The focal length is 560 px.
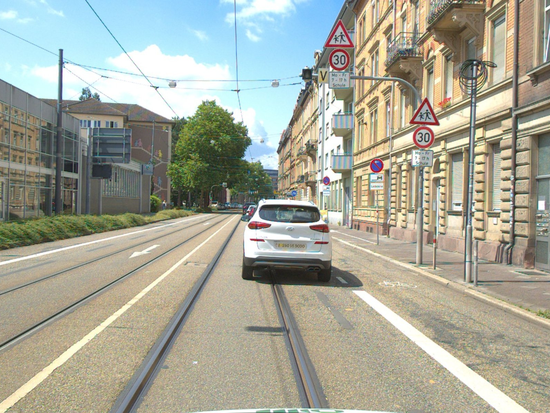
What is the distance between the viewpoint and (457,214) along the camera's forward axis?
1977 cm

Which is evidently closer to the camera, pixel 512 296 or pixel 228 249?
pixel 512 296

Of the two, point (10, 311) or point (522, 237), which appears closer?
point (10, 311)

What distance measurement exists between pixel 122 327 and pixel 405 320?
152 inches

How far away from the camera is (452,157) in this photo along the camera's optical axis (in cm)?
2059

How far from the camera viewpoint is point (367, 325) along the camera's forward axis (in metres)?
7.54

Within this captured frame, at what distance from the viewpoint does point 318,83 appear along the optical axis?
15.0 m

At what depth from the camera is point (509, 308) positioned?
9225 mm

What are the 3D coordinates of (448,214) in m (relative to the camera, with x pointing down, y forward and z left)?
(0.28, 20.60, -6.42)

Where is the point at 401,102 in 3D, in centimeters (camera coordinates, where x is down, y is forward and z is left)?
(-488, 2748, -625)

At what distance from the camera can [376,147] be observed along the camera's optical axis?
31990 mm

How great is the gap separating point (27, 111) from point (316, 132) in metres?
35.1

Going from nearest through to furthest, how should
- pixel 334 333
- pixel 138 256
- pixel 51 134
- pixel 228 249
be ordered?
pixel 334 333
pixel 138 256
pixel 228 249
pixel 51 134

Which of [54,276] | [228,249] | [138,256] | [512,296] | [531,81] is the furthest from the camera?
[228,249]

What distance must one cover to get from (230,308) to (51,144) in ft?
101

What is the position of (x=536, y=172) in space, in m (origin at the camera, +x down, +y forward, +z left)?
(-0.83, 14.48, -6.79)

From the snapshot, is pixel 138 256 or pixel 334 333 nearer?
pixel 334 333

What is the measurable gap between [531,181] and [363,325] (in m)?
9.16

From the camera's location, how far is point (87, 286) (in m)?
10.0

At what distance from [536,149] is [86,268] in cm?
1159

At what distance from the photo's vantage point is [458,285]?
1148 centimetres

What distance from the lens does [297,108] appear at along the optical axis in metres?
78.8

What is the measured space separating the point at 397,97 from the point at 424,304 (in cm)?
2015
